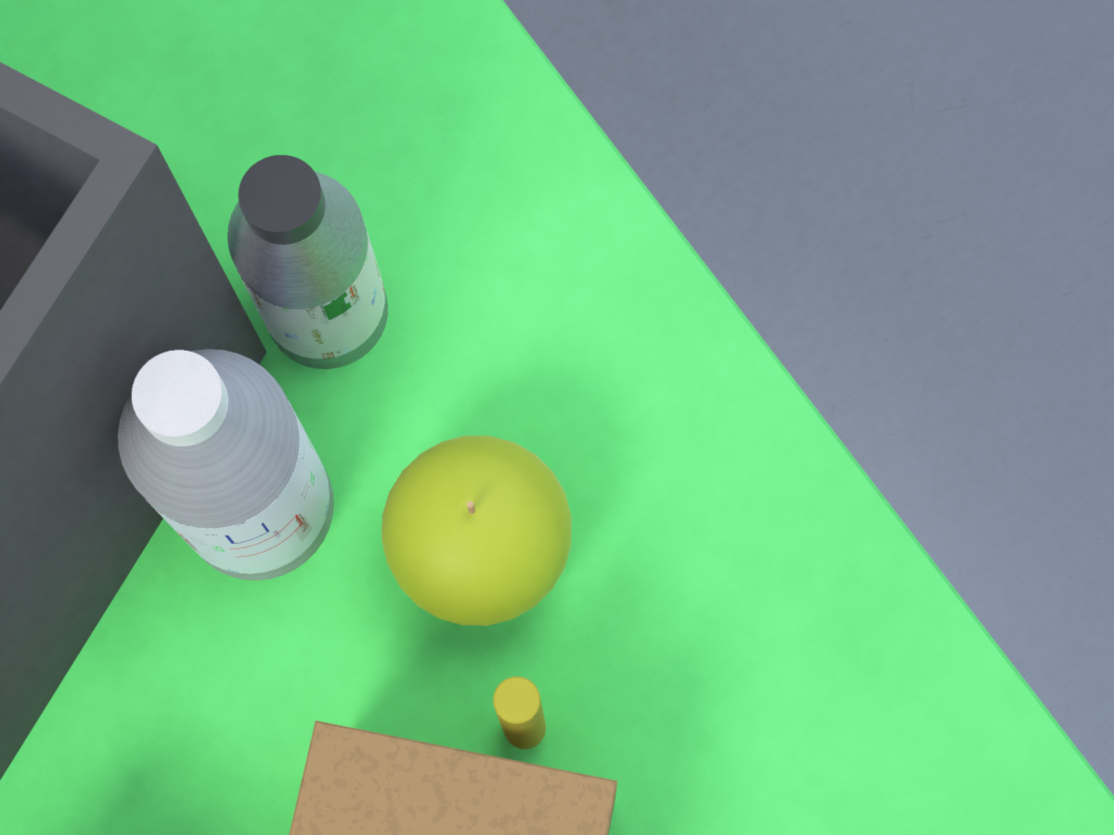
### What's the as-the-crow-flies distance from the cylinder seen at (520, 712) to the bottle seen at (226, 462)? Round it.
0.14 m

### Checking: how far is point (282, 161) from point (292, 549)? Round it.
0.16 m

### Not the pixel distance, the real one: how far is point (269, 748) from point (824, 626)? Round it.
0.23 m

